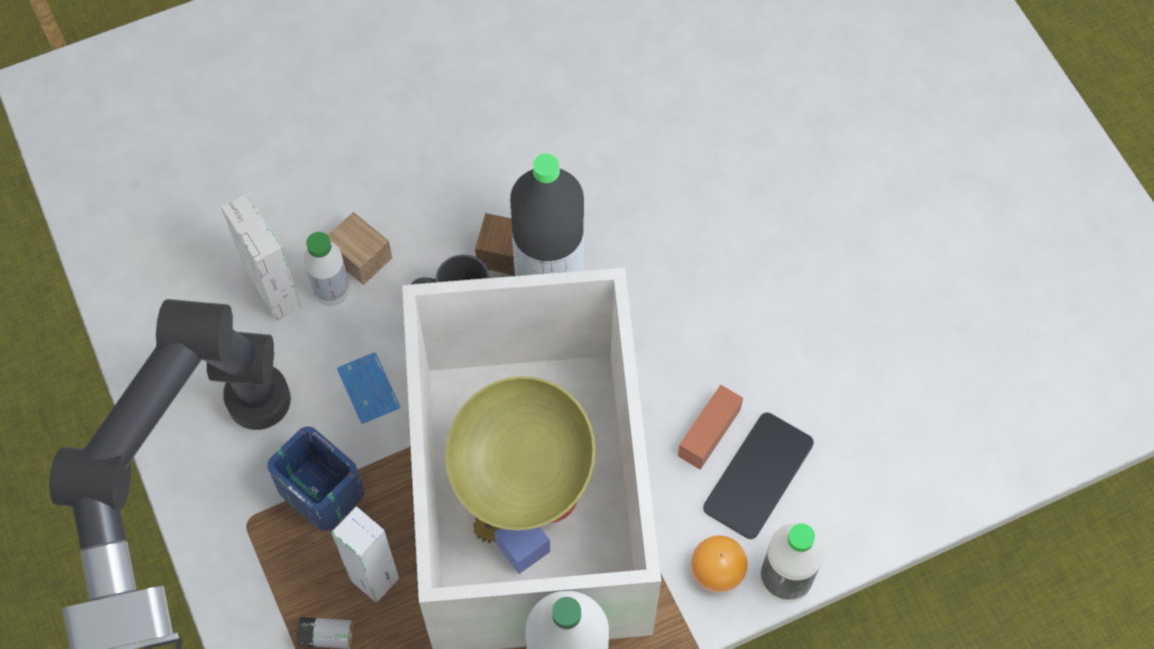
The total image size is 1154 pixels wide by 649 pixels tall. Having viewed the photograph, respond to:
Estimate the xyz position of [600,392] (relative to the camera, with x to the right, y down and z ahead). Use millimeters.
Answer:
(30, 86, 2176)

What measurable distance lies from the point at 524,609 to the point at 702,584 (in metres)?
0.25

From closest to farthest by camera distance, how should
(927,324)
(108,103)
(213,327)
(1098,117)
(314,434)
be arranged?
(213,327)
(314,434)
(927,324)
(108,103)
(1098,117)

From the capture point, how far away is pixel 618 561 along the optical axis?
6.829 ft

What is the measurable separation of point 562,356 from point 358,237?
0.31 m

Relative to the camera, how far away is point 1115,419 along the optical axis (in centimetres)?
216.5

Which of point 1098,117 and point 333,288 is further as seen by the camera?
point 1098,117

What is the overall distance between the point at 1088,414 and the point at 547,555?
2.317ft

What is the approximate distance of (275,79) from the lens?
238.0 centimetres

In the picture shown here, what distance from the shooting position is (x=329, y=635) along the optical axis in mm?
2012

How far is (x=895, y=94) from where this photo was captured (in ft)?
7.78

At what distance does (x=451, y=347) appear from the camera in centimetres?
213.1

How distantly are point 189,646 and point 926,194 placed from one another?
144.7cm

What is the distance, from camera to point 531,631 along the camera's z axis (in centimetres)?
179.7

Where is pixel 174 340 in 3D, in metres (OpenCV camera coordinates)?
(-0.423, 0.017, 1.805)

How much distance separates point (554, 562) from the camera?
2.08 m

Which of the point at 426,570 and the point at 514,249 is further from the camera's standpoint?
the point at 514,249
